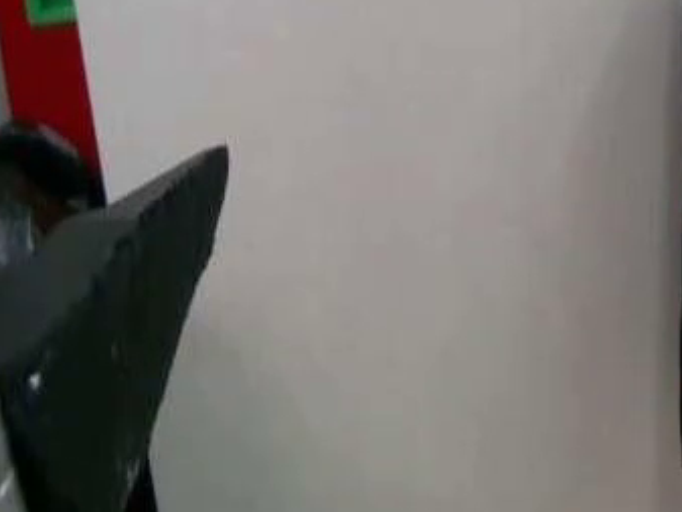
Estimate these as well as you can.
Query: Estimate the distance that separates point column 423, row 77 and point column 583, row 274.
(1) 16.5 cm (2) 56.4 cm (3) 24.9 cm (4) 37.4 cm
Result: (1)
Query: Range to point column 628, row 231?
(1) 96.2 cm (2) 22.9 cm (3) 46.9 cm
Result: (3)
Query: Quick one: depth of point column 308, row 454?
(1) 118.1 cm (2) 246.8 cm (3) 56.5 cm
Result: (3)
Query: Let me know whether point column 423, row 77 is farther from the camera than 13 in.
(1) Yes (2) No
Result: (1)
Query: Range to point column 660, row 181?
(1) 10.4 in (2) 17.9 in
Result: (2)
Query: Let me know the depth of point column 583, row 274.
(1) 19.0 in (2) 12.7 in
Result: (1)
